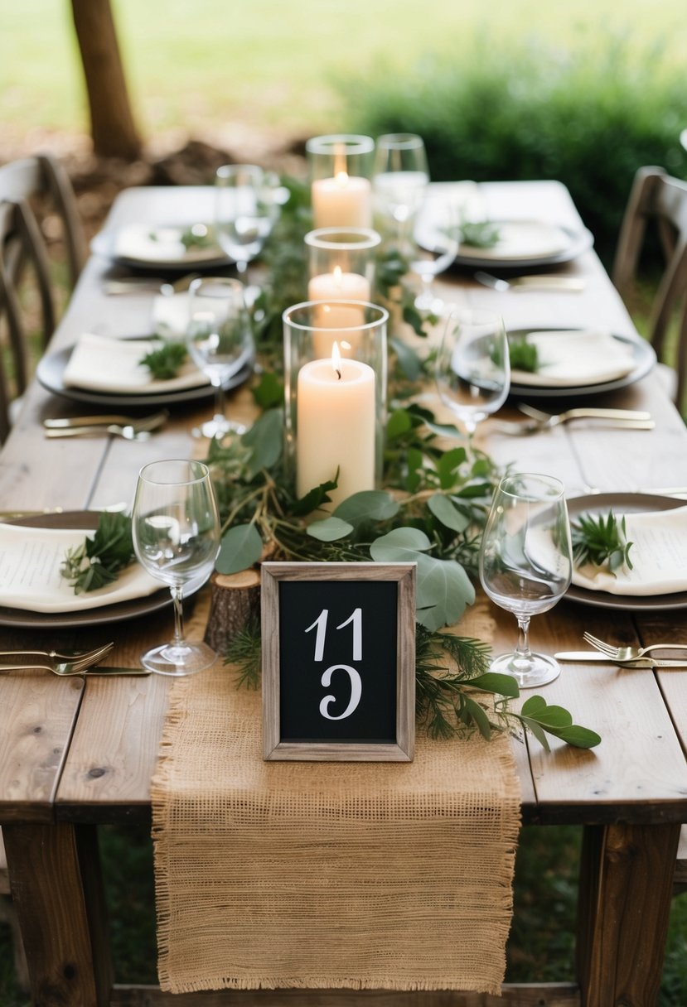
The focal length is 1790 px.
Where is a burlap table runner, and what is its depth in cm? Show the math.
Position in the image: (327, 858)
Edges: (155, 825), (509, 894)
Size in pixels = √((509 − 155)² + (894 − 825)²) = 361 px
Physical size ≈ 34.7 cm
Depth = focal length × physical size / size in pixels = 1790 × 34.7 / 361 = 172.1 cm
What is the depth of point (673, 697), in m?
1.80
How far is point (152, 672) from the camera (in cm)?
183.7
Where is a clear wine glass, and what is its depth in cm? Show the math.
Position in the image: (176, 548)
Edges: (174, 460), (181, 675)
Size in pixels = √((181 − 174)² + (675 − 460)²) = 215 px
Physical size ≈ 21.7 cm
Depth = focal length × physical size / size in pixels = 1790 × 21.7 / 215 = 180.7 cm
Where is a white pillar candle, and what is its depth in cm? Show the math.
Position in the image: (336, 427)
Edges: (332, 508), (340, 360)
Size in pixels = √((340 − 332)² + (508 − 360)²) = 148 px
Physical size ≈ 16.1 cm
Depth = focal length × physical size / size in pixels = 1790 × 16.1 / 148 = 194.7 cm
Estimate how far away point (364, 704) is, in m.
1.71
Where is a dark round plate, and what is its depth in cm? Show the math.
Position in the image: (119, 400)
Edges: (38, 380), (242, 383)
Size in pixels = √((242 − 38)² + (383 − 380)²) = 204 px
Physical size ≈ 27.7 cm
Depth = focal length × physical size / size in pixels = 1790 × 27.7 / 204 = 243.1 cm
